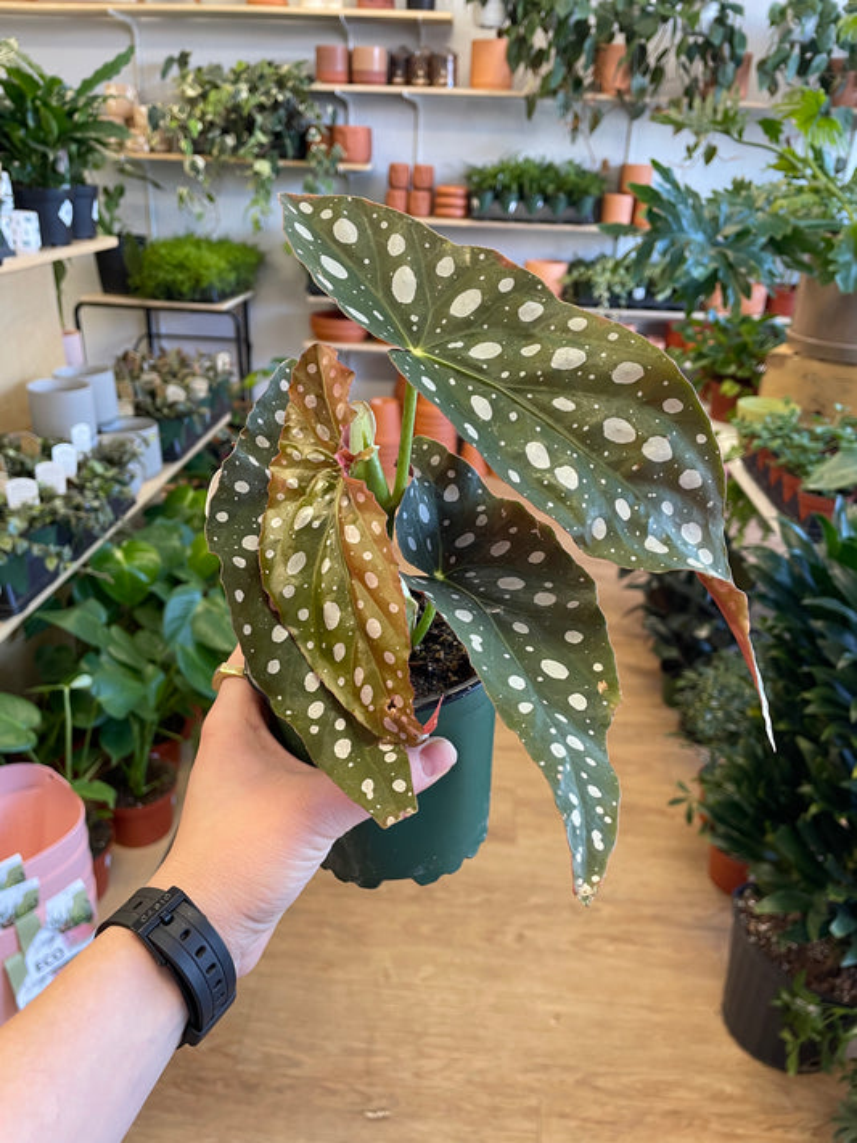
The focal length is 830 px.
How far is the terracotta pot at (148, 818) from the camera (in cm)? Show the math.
Endpoints: (113, 834), (174, 811)
Physical size ~ 15.2 cm
Apparent size = sqrt((174 - 113)**2 + (834 - 811)**2) = 65 px
Depth = focal length * physical size / apparent size = 830 * 15.2 / 65 = 194.1 cm
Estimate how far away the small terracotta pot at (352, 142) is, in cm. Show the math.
Endpoints: (351, 124), (351, 164)
Physical size ~ 18.9 cm
Apparent size = 164 - 124 = 40 px
Depth = focal length * physical size / apparent size = 830 * 18.9 / 40 = 392.2 cm
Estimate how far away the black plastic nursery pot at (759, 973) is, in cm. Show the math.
Endpoints: (738, 896), (785, 1071)
Physical size ~ 34.3 cm
Apparent size = sqrt((785 - 738)**2 + (1071 - 896)**2) = 181 px
Depth = focal length * physical size / apparent size = 830 * 34.3 / 181 = 157.3 cm
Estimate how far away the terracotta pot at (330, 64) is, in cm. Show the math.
Endpoints: (331, 44), (331, 84)
Physical size ~ 18.4 cm
Apparent size = 84 - 44 = 40 px
Depth = focal length * physical size / apparent size = 830 * 18.4 / 40 = 381.8 cm
